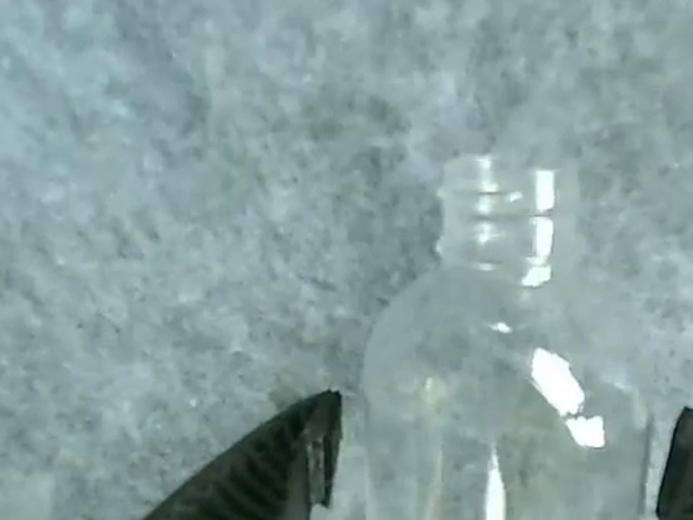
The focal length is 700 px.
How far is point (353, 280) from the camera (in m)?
0.116
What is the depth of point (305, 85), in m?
0.106
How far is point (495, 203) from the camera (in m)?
0.113
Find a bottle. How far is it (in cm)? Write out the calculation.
Pixel: (508, 427)
Opposite edges: (367, 405), (642, 405)
Span in pixels = 642 − 367 = 275 px
Real span ≈ 4.9 cm
Distance = focal length × real span / span in pixels = 700 × 4.9 / 275 = 12.5 cm
